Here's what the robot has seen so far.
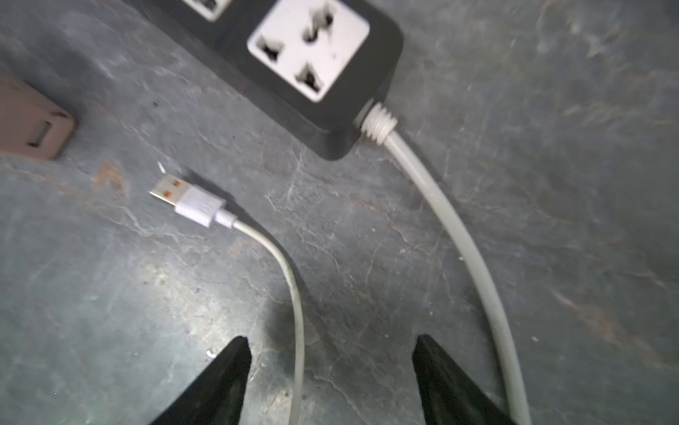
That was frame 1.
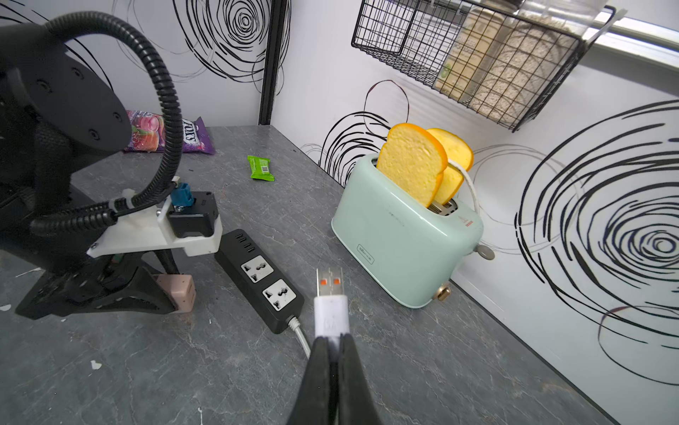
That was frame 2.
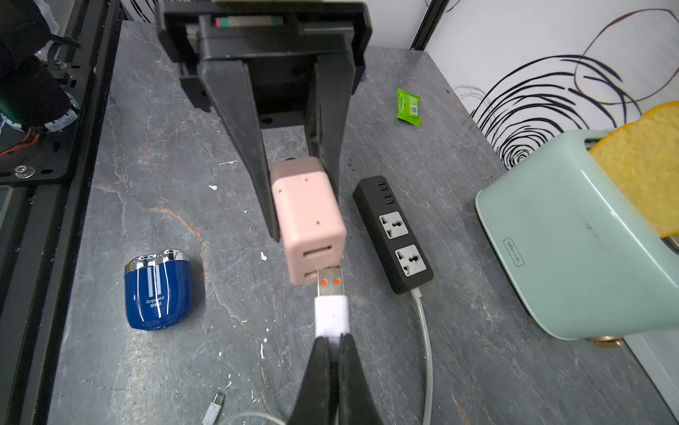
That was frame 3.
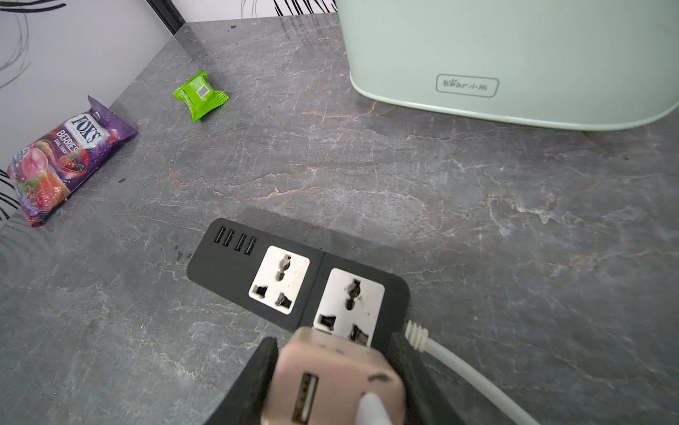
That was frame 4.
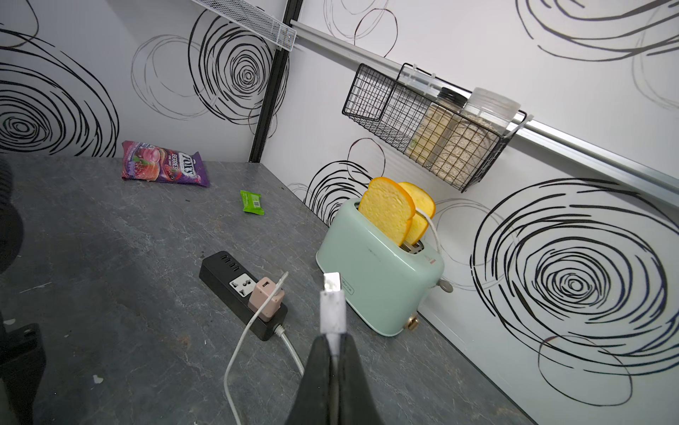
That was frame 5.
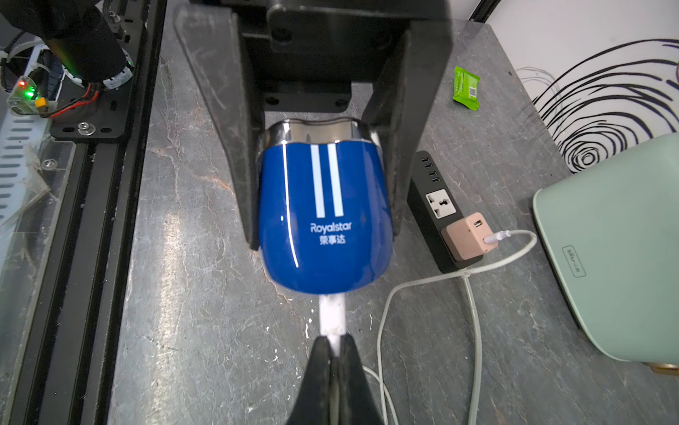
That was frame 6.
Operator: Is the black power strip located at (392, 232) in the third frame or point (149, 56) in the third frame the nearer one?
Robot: black power strip located at (392, 232) in the third frame
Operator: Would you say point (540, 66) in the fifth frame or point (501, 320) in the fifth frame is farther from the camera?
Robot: point (501, 320) in the fifth frame
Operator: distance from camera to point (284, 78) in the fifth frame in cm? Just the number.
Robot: 79.1
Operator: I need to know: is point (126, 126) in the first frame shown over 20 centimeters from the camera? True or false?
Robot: false
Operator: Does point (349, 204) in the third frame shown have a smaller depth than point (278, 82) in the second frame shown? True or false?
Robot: true
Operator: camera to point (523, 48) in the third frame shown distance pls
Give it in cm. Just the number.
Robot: 47.8
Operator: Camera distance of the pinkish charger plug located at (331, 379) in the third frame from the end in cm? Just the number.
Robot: 7.0
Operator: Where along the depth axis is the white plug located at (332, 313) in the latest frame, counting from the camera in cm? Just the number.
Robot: 9.1
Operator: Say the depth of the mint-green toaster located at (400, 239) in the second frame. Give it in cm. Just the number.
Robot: 36.0
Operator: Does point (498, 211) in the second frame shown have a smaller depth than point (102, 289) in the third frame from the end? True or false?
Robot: false
